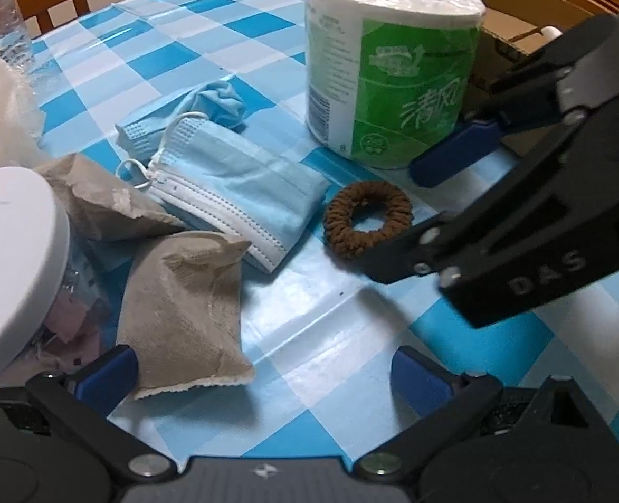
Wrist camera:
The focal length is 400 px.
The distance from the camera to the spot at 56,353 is 12.0 centimetres.
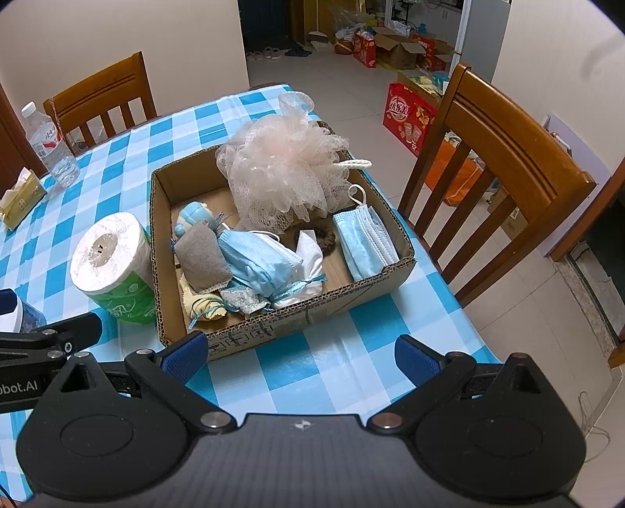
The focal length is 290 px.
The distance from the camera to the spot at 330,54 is 259.3 centimetres.
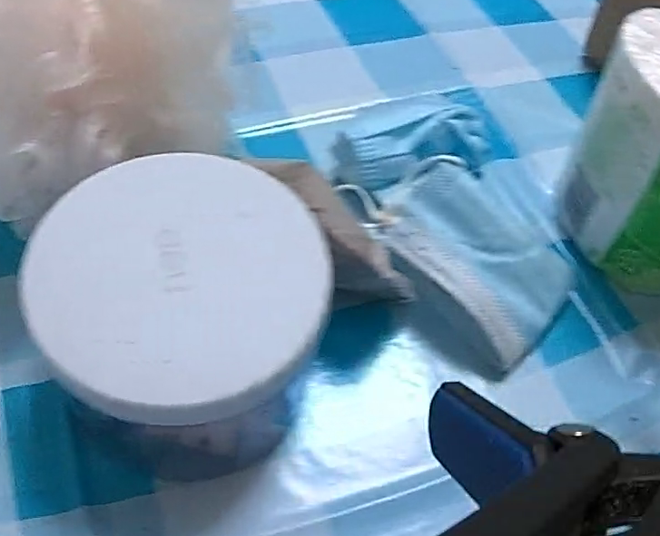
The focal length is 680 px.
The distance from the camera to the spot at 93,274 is 19.8 centimetres.
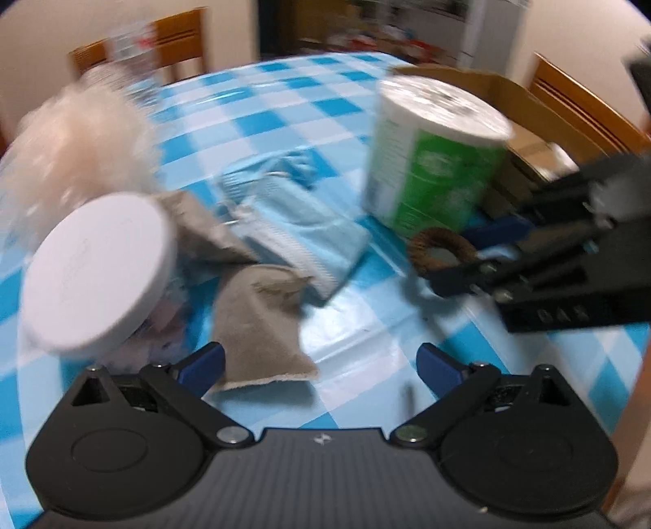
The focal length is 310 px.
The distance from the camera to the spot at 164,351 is 14.1 centimetres.
